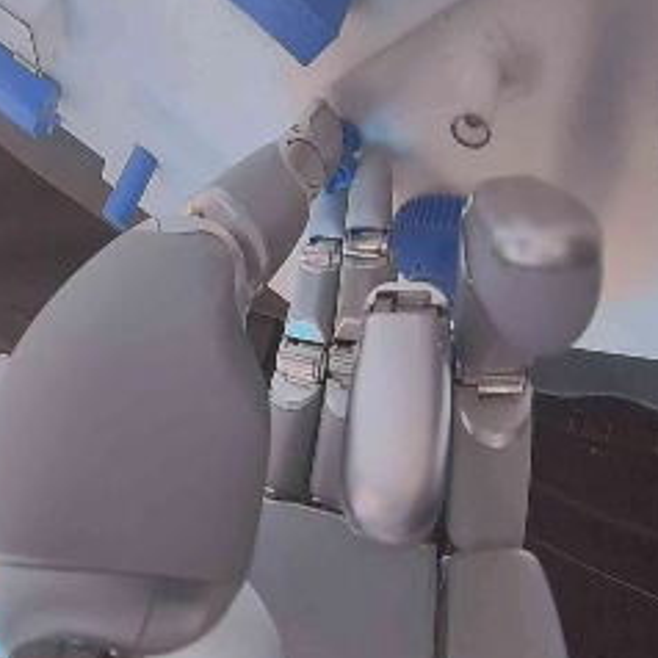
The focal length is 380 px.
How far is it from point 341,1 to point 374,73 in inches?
1.35

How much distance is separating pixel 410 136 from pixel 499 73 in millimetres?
35

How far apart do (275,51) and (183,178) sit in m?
0.129

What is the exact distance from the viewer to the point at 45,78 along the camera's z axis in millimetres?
168

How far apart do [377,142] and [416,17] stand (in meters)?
0.049

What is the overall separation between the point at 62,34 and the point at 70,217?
0.954m

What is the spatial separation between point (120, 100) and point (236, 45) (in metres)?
0.111

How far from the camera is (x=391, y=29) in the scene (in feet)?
0.238

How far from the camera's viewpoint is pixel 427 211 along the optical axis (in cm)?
12.1

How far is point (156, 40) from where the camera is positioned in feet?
0.367

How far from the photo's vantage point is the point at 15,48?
0.375 ft

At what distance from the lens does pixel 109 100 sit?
0.171 meters

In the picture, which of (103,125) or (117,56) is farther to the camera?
(103,125)

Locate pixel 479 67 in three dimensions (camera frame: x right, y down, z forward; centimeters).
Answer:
(3.8, -4.7, 7.8)

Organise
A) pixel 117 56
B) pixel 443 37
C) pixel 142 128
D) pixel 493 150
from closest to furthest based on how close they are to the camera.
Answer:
pixel 443 37, pixel 493 150, pixel 117 56, pixel 142 128

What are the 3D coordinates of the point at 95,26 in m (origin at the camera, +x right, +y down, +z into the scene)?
(-0.096, -0.105, 0.116)

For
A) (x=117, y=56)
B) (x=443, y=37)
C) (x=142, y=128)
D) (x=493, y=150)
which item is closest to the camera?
(x=443, y=37)

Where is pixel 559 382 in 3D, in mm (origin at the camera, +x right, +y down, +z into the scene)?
(137, 27, 205)

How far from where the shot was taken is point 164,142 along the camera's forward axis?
0.180 m

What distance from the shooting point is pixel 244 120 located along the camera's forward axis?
0.445ft

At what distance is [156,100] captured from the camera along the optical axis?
15.0 centimetres

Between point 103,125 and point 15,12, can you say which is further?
point 103,125

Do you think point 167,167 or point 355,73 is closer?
point 355,73
